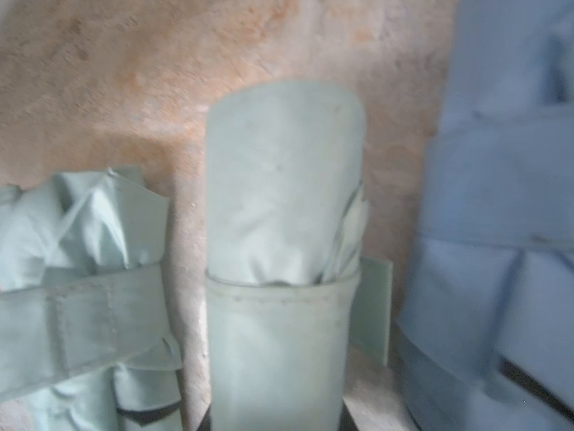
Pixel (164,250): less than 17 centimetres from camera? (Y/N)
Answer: Y
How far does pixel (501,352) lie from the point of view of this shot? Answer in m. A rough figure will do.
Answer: Depth: 0.06 metres.
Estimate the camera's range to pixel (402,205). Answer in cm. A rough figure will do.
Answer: 10 centimetres.
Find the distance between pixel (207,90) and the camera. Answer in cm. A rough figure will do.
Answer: It's roughly 11 centimetres from the lens.
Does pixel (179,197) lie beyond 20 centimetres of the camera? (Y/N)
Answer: N
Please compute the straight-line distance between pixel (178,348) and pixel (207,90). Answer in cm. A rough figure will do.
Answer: Close to 12 centimetres.
